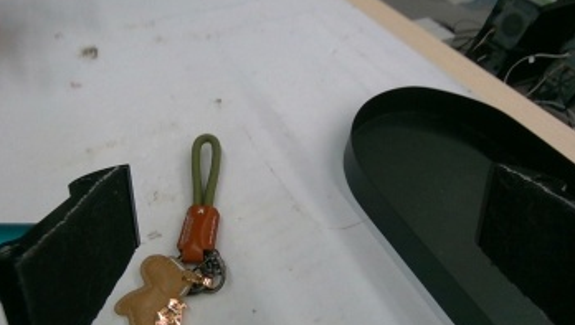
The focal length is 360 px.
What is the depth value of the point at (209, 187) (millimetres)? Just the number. 254
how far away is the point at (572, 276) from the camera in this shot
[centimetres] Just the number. 6.9
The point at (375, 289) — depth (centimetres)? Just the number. 23.0
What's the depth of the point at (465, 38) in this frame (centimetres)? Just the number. 176.1
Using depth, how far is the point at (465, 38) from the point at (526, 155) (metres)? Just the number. 1.695
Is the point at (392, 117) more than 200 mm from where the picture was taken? Yes.
